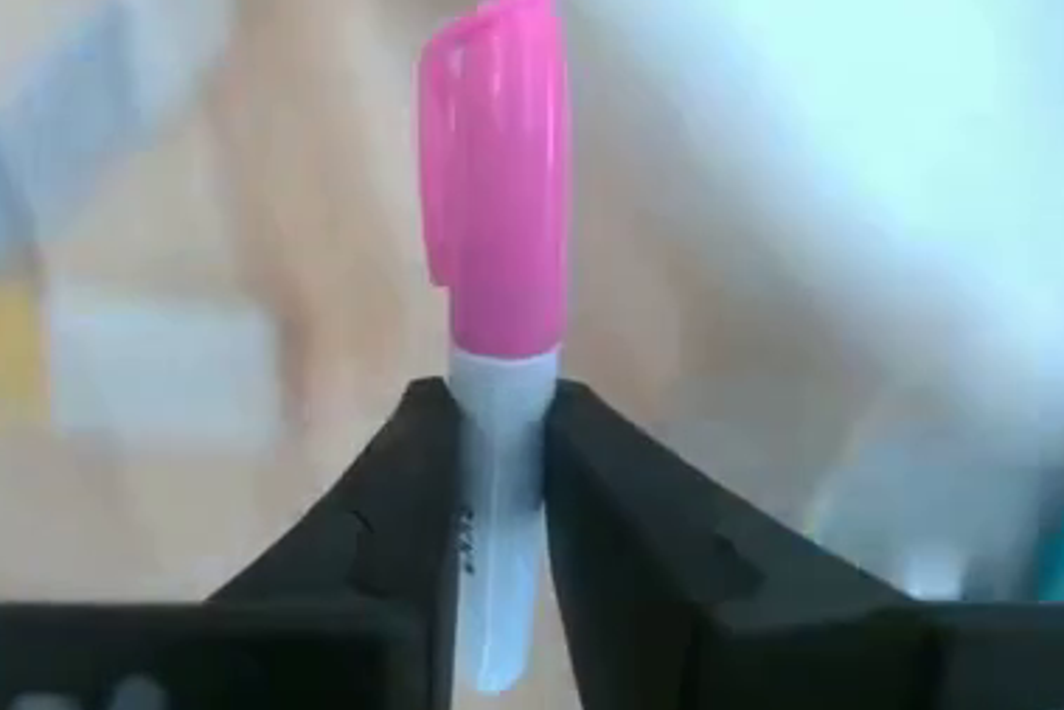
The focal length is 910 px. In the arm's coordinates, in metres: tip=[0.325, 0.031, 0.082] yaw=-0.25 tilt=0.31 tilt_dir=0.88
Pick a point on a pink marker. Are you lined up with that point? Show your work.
Pink marker: pixel (495, 169)
Where the gripper would land: (401, 306)
Error right in the image ≈ -0.004 m
Error up in the image ≈ 0.029 m
Image right, in the arm's axes = (cos(yaw), sin(yaw)) = (cos(-0.25), sin(-0.25)) = (0.969, -0.247)
Image up, in the arm's axes = (-sin(yaw), cos(yaw)) = (0.247, 0.969)
Move = error right × image right + error up × image up = -0.004 × (0.969, -0.247) + 0.029 × (0.247, 0.969) = (0.003, 0.029) m
New position = tip + move = (0.325, 0.031) + (0.003, 0.029) = (0.328, 0.060) m
Distance to move = √(0.003² + 0.029²) = 0.029 m
Lined up (within 0.02 m)? 0.029 ≥ 0.02, so no
